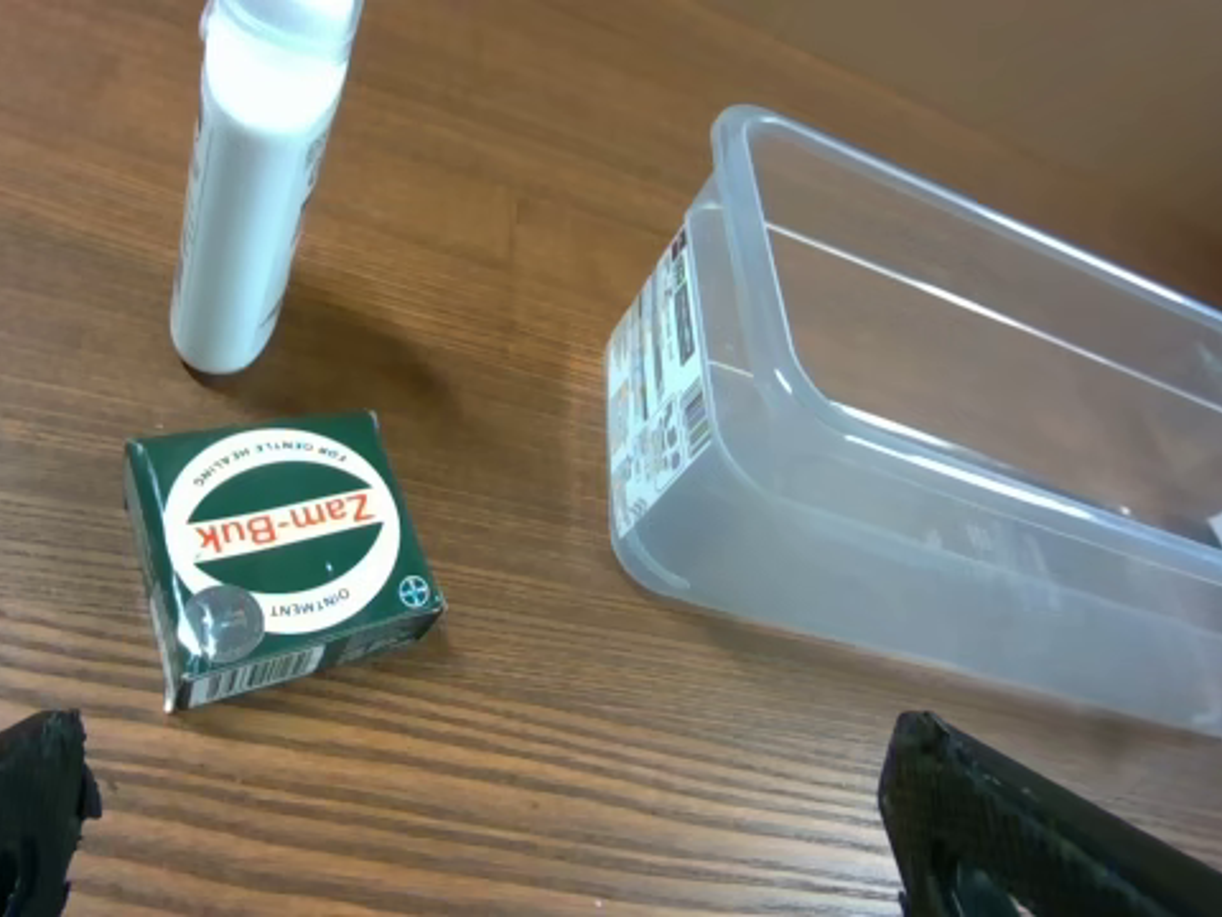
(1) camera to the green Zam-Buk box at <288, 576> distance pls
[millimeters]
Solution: 188 millimeters
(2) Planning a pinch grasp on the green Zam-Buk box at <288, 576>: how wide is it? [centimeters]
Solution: 6.2 centimeters
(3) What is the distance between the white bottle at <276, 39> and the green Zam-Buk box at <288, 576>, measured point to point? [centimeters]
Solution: 11.8 centimeters
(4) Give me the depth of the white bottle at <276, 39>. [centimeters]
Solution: 17.7 centimeters
